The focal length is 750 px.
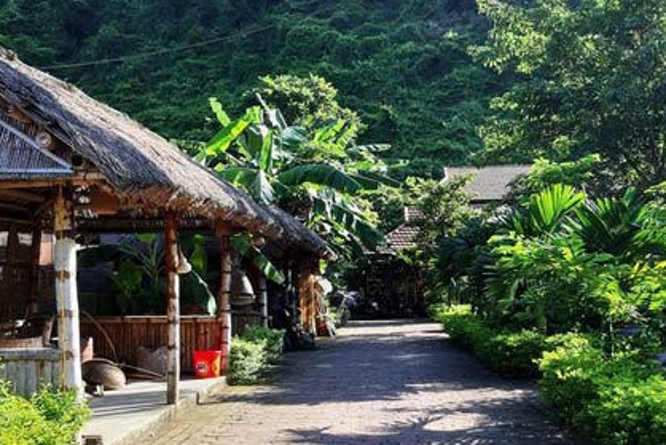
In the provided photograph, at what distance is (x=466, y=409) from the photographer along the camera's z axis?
1050 centimetres

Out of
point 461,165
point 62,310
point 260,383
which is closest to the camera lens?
point 62,310

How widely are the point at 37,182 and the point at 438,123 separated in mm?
38414

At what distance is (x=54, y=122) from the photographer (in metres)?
7.15

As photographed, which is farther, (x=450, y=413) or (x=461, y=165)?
(x=461, y=165)

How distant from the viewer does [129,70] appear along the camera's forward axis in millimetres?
47799

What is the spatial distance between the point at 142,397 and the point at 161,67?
40393mm

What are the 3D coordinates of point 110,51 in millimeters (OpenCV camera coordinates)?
(-14623, -11198, 49369)

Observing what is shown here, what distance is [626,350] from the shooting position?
946 cm

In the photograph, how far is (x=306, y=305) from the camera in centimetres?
2382

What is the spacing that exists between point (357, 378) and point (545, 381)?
4666 mm

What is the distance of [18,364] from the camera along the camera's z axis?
733 centimetres

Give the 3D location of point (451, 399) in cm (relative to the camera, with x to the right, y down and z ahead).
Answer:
(180, 269, 1137)

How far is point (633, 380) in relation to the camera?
7.79 meters

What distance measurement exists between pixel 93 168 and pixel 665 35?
15529 millimetres

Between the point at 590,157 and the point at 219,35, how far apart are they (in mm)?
40472

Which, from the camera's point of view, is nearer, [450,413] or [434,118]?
[450,413]

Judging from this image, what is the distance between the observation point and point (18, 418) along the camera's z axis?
5.92m

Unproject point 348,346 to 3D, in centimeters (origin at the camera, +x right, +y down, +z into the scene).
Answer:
(41, 338, 2030)

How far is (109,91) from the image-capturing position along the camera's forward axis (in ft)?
151

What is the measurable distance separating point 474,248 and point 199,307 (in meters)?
6.15

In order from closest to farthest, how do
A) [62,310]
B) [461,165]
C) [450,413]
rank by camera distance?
[62,310], [450,413], [461,165]

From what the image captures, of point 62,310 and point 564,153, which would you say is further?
point 564,153
